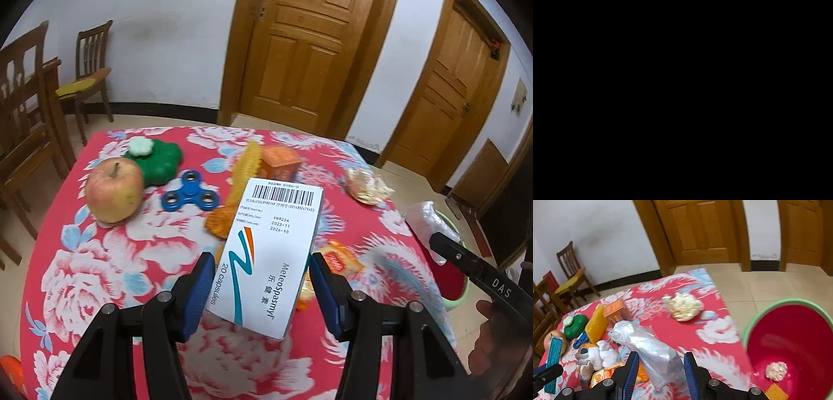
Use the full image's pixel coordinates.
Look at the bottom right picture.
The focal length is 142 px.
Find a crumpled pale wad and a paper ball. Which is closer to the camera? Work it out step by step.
Crumpled pale wad: pixel (684, 306), depth ≈ 23.6 cm
Paper ball: pixel (776, 371), depth ≈ 30.3 cm
Comparison: 23.6 < 30.3
Closer to the camera: crumpled pale wad
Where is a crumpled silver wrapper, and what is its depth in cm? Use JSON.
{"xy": [647, 345], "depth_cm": 11.2}
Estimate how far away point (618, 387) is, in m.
0.071
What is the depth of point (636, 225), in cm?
118.9
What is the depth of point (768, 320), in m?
0.248
